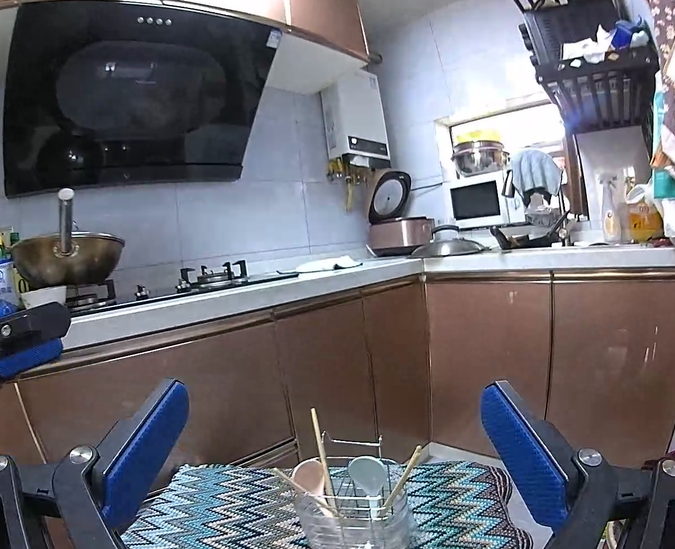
closer to viewer pixel (489,13) vs pixel (306,353) = pixel (306,353)
pixel (455,192) camera range (metres) = 1.6
pixel (263,401) range from camera (metres) = 0.7
